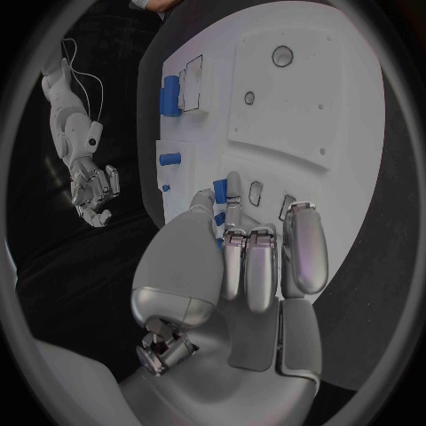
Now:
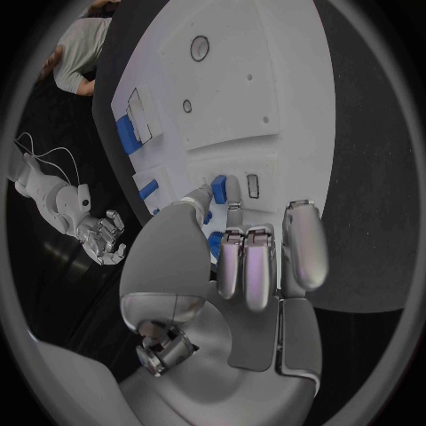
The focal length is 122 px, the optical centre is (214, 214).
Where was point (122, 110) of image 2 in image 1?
[174, 71]
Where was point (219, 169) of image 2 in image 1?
[257, 175]
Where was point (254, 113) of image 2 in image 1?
[313, 139]
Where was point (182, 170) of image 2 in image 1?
[214, 159]
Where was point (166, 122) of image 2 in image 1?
[217, 103]
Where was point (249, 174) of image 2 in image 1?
[288, 195]
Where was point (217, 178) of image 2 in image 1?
[253, 183]
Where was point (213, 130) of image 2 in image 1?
[268, 133]
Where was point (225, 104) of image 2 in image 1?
[290, 117]
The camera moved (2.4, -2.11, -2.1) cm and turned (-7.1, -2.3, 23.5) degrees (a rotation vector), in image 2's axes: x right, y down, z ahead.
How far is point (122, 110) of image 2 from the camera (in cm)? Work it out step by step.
Same point in image 1: (174, 71)
Lens distortion: too large to triangulate
Depth by eye ≈ 14.3 cm
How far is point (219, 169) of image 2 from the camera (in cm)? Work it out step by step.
Same point in image 1: (257, 175)
Lens distortion: too large to triangulate
Depth by eye ≈ 12.7 cm
